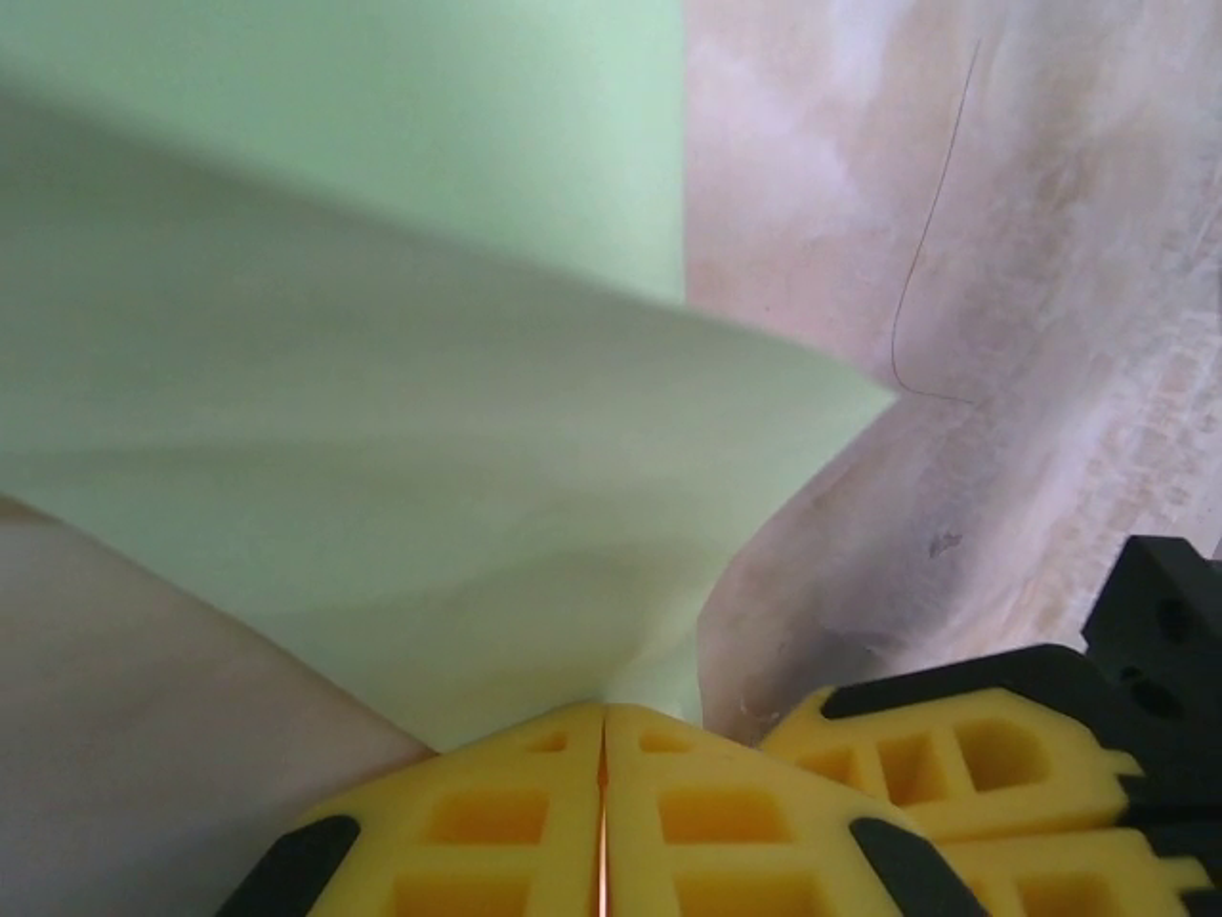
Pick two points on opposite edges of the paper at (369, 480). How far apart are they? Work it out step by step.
Physical span ≈ 3.6 cm
Edges: (310, 664), (445, 245)
Span in the image = sqrt((445 - 310)^2 + (664 - 245)^2) = 440 px
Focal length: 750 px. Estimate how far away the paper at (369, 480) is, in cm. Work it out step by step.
Depth = focal length * physical span / span in the image = 750 * 3.6 / 440 = 6.1 cm
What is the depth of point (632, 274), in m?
0.07
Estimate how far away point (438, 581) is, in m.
0.07
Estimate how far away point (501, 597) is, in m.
0.07
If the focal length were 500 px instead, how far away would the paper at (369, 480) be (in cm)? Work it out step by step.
Depth = focal length * physical span / span in the image = 500 * 3.6 / 440 = 4.1 cm
